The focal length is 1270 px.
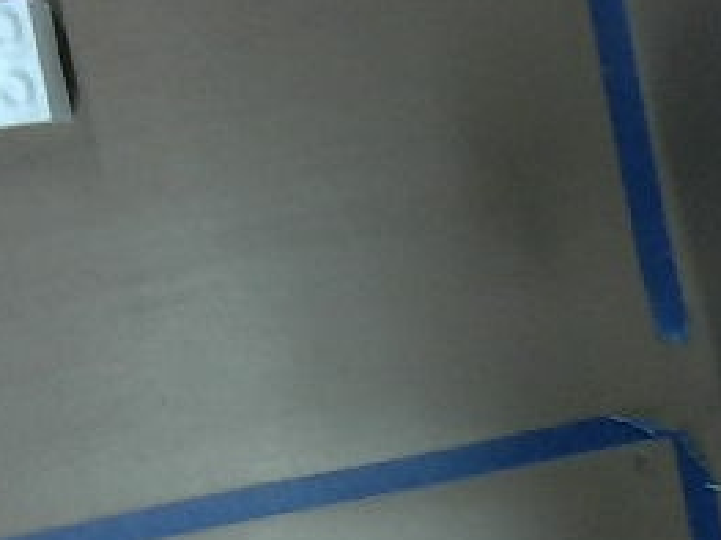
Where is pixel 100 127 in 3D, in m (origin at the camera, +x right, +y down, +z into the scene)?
(-0.070, -0.038, 0.355)

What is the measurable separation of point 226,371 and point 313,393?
0.025 metres

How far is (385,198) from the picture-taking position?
1.154ft

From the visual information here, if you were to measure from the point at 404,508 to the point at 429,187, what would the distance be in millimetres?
93

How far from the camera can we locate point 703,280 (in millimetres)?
347

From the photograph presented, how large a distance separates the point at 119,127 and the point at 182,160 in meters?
0.019

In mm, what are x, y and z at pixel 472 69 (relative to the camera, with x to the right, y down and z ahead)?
(31, -54, 345)

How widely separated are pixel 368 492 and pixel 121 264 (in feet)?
0.309

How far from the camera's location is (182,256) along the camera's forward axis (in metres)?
0.358

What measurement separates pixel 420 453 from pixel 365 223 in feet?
0.222

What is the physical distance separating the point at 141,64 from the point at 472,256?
103 mm

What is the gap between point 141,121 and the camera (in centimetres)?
35.3

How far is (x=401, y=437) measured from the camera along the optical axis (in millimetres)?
361

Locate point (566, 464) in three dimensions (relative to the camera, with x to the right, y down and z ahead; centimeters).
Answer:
(5.9, 5.6, 35.8)

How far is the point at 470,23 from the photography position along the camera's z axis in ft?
1.129

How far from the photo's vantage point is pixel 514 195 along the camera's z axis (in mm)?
349

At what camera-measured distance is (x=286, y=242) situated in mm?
355

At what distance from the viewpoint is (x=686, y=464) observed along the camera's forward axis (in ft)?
1.165
